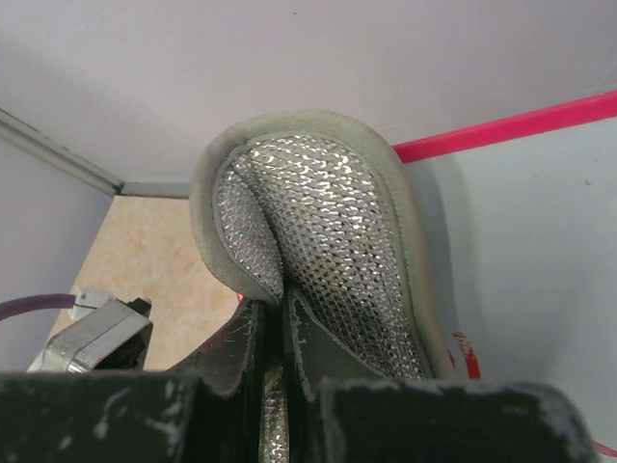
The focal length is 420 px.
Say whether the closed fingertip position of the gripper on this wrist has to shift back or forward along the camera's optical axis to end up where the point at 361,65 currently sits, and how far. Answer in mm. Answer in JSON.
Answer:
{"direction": "forward", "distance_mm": 130}

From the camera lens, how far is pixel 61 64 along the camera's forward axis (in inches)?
15.69

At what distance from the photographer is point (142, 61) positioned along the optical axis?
1.155 ft

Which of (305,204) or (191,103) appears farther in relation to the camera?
(191,103)

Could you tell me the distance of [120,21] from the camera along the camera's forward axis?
31.0 centimetres

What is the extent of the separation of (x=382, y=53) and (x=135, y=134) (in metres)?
0.353

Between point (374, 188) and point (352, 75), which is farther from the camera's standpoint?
point (352, 75)

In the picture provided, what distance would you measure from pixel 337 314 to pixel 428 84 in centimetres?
20.1

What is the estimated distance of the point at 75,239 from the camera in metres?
0.692

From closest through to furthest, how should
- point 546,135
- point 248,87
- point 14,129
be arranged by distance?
point 546,135
point 248,87
point 14,129

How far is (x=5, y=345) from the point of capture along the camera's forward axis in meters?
0.618

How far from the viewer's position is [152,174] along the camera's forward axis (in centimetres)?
61.7

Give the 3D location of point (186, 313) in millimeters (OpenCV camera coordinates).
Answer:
(-140, 94, 469)

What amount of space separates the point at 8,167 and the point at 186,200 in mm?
296

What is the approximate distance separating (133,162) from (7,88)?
6.86 inches

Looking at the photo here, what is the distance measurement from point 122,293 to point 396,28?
0.479 metres

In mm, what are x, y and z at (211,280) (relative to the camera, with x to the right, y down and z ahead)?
(-111, 55, 470)

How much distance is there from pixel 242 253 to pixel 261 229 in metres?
0.010

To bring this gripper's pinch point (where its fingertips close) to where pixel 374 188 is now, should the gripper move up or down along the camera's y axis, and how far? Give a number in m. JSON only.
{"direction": "up", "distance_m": 0.034}

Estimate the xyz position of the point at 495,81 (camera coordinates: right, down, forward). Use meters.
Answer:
(0.112, -0.090, 0.256)

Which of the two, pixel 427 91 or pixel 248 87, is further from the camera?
pixel 248 87

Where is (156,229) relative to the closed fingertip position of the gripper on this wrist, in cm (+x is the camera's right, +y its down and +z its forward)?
(-20.2, -2.5, 42.6)

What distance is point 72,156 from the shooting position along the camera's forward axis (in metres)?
0.651

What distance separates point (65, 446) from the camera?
0.029m

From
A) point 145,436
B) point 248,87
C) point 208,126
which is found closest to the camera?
point 145,436

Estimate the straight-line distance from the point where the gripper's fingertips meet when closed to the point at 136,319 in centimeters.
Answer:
7.6

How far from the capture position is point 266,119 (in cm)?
12.5
